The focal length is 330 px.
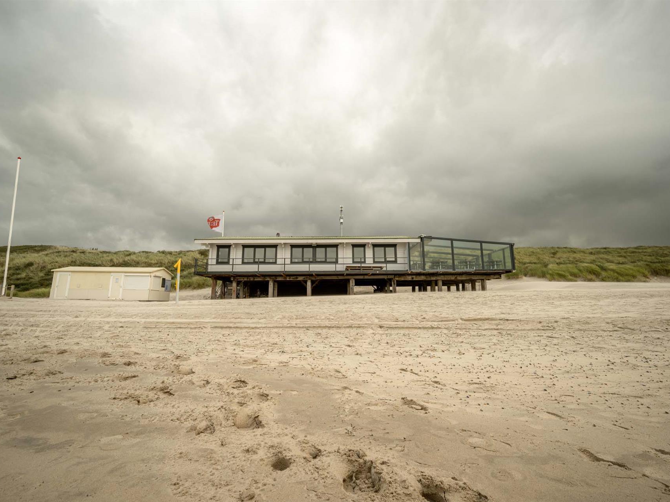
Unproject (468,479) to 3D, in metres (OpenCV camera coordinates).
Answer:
(0.90, 1.55, 2.23)

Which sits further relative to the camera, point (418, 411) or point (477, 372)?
point (477, 372)

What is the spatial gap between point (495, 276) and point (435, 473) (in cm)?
2196

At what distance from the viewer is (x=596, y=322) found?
26.7 feet

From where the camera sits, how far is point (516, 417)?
11.0ft

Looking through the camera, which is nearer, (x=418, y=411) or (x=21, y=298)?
(x=418, y=411)

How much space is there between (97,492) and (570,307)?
12032 mm

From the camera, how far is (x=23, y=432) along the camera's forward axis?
291cm

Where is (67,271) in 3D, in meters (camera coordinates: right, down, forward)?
(-18.26, 1.49, 22.70)

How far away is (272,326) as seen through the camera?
9.24 m

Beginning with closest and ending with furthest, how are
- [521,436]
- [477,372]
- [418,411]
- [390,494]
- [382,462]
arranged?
[390,494], [382,462], [521,436], [418,411], [477,372]

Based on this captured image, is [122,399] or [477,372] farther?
[477,372]

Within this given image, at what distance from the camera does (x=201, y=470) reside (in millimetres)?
2318

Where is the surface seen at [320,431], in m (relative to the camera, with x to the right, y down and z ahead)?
(-0.13, 1.63, 2.97)

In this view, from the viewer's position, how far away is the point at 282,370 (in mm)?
5057

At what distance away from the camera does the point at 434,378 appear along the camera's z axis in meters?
4.72

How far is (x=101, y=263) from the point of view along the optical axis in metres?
44.4

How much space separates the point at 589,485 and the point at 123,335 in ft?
29.6

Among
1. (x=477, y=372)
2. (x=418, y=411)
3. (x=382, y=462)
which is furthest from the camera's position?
(x=477, y=372)

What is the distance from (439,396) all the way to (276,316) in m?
7.83

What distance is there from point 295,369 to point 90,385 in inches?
106

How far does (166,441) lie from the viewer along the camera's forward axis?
275 cm

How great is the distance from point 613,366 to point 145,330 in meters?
10.1
